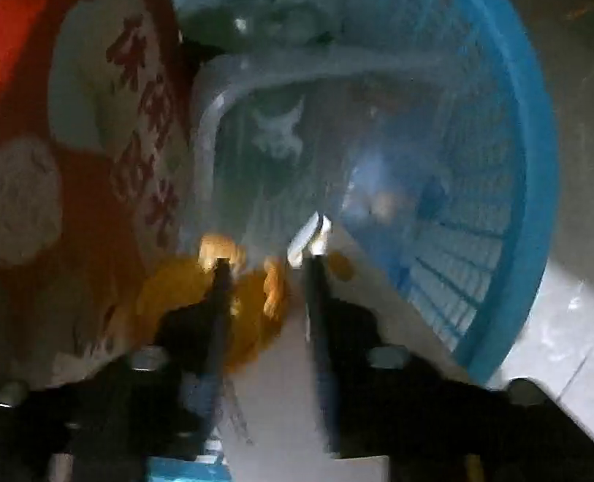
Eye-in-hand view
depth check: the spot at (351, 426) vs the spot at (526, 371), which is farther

the spot at (526, 371)

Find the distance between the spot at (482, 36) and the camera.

~13.2 centimeters

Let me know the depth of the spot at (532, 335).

~30.1 centimeters

